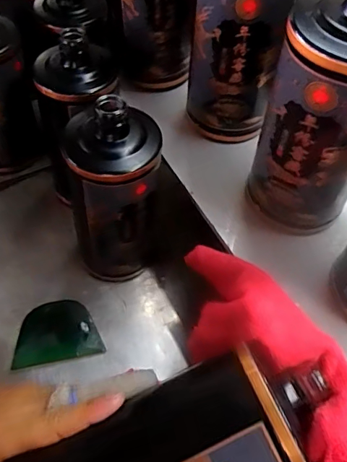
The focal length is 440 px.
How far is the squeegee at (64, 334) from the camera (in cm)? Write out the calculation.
Endpoints: (10, 366), (105, 347)
True span ≈ 9.2 cm
Apparent span = √((105 − 10)² + (366 − 347)²) = 97 px
Distance = focal length × true span / apparent span = 440 × 9.2 / 97 = 41.7 cm
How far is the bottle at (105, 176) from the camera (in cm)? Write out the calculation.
Endpoints: (111, 94), (111, 281)
True span ≈ 17.0 cm
Apparent span = 281 − 94 = 187 px
Distance = focal length × true span / apparent span = 440 × 17.0 / 187 = 40.0 cm
